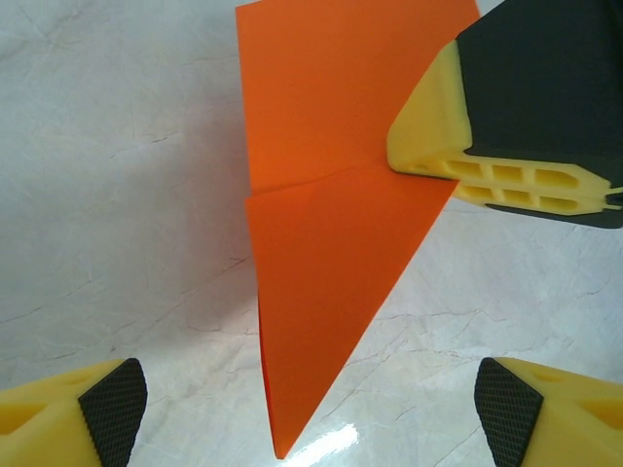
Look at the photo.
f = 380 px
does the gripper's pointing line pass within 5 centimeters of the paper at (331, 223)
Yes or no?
yes
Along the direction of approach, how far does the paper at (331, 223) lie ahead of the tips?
About 4.7 centimeters along the axis.
